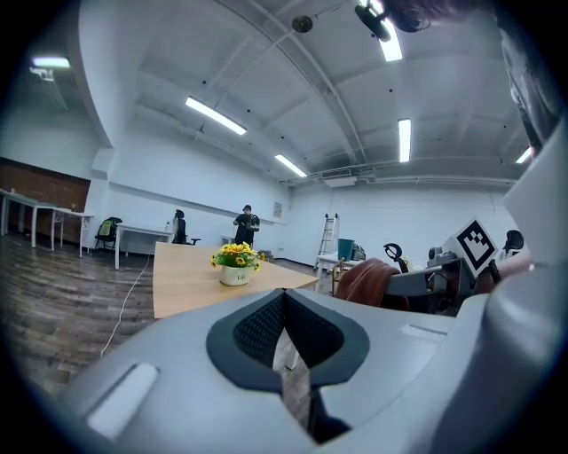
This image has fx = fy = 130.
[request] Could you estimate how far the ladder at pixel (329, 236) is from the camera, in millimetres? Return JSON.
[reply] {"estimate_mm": 4162}
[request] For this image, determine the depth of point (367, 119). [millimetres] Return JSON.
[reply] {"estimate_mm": 2024}
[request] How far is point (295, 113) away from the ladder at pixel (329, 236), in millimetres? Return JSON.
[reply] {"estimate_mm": 3511}
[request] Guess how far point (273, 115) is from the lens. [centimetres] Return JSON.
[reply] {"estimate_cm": 238.6}
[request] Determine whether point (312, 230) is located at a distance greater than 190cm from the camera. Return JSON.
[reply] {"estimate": true}
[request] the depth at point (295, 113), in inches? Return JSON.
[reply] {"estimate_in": 89.6}
